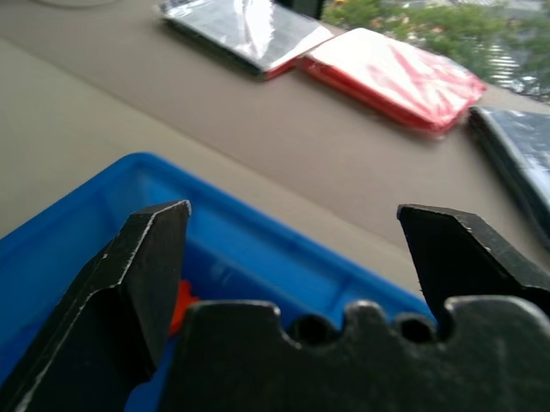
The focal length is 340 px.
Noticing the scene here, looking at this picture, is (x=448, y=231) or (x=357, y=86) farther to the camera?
(x=357, y=86)

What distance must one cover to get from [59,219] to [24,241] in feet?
0.06

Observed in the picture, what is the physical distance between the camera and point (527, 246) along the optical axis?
29.1 cm

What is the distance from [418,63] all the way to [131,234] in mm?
498

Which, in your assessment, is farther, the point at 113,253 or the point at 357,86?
the point at 357,86

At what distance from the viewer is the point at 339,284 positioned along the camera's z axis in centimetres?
18.6

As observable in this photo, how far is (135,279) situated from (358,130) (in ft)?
1.17

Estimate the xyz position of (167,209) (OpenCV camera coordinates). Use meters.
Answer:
(-0.026, 0.001, 0.084)

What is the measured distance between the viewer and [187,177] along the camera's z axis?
200 mm

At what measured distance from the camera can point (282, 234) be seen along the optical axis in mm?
193

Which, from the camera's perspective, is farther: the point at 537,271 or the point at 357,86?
the point at 357,86

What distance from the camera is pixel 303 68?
1.462 feet

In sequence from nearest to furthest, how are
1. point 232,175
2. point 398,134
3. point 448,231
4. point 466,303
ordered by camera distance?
point 466,303
point 448,231
point 232,175
point 398,134

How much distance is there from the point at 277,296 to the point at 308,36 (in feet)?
1.39

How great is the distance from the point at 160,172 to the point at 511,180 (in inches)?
13.10

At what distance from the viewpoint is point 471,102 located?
16.58 inches

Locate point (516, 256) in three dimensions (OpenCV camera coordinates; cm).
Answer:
(4.8, 1.0, 6.5)

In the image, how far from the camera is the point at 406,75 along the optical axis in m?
0.43

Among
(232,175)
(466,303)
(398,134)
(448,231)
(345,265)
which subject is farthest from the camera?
(398,134)

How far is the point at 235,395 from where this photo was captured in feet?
0.14

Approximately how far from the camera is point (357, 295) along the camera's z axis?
18.0cm

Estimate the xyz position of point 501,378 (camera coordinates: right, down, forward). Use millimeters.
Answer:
(31, 23, 44)

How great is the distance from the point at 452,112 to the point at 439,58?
15.0 cm
